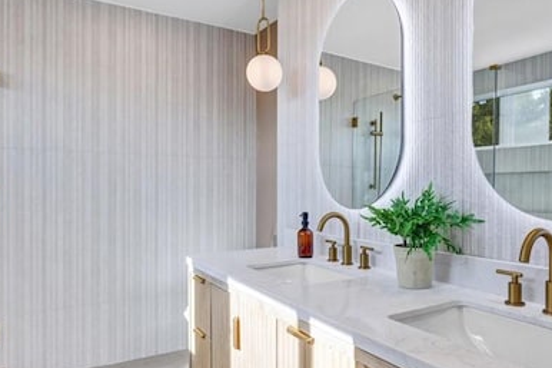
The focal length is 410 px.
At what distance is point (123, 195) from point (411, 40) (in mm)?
2311

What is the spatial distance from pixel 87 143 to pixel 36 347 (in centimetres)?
138

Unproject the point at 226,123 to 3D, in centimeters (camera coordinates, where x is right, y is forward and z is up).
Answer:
(-39, 350, 49)

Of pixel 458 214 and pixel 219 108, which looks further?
pixel 219 108

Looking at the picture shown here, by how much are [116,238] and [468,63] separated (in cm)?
261

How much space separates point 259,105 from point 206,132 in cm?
53

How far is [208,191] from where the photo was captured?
3421 mm

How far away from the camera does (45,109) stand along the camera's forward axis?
115 inches

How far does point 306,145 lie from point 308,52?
514mm

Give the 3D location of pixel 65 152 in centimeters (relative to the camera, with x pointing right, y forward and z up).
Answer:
(-141, 296, 21)

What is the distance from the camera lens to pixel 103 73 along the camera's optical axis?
308cm

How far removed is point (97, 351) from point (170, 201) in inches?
45.8

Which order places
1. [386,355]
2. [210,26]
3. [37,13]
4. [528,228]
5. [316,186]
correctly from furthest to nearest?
[210,26]
[37,13]
[316,186]
[528,228]
[386,355]

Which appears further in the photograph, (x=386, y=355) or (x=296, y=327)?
(x=296, y=327)

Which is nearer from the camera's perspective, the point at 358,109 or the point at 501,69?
the point at 501,69

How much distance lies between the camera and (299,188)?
2.36m

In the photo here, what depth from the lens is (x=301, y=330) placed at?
117 centimetres

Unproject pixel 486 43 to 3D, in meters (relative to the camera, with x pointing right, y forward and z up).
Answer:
(0.71, 1.33, 0.47)

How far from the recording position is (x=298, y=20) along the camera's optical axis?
2406 mm

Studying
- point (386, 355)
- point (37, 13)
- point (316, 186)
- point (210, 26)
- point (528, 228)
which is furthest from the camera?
point (210, 26)

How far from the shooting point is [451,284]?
138cm

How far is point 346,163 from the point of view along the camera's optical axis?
79.1 inches

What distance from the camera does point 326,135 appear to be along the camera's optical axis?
2.14 meters
